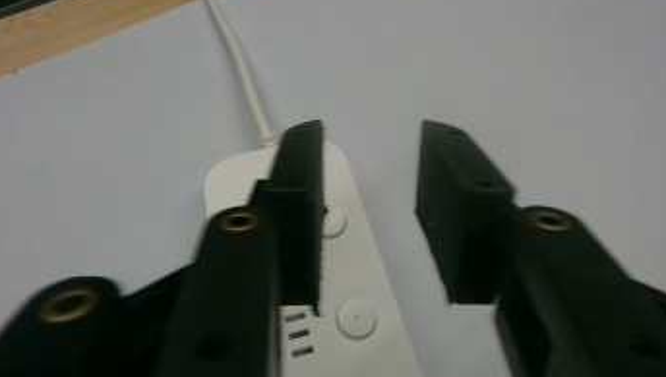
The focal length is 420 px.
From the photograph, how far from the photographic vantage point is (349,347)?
0.156m

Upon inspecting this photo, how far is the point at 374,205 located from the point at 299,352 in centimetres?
8.9

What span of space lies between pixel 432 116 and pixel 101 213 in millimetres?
192

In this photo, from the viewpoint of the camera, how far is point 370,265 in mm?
172

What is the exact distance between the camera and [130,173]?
9.21 inches

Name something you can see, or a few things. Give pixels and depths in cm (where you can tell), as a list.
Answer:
- power strip (343, 312): 16.1 cm
- bare white table (610, 68): 27.1 cm
- white cord (235, 51)

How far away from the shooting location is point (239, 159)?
0.655 feet

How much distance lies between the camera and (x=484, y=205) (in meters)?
0.079

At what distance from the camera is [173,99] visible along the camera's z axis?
0.262 meters

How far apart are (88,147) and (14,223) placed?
0.053m

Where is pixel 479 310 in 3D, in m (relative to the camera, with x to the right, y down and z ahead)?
(0.067, 0.055, 0.191)

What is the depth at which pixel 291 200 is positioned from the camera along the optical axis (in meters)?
0.083

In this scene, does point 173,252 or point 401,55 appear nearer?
point 173,252

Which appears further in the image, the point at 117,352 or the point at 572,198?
the point at 572,198

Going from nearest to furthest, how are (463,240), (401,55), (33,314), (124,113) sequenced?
(33,314) → (463,240) → (124,113) → (401,55)

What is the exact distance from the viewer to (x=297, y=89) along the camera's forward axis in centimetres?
26.5

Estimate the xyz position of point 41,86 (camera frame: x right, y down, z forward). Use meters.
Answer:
(-0.187, -0.066, 0.271)

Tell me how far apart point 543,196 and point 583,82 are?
0.099 meters
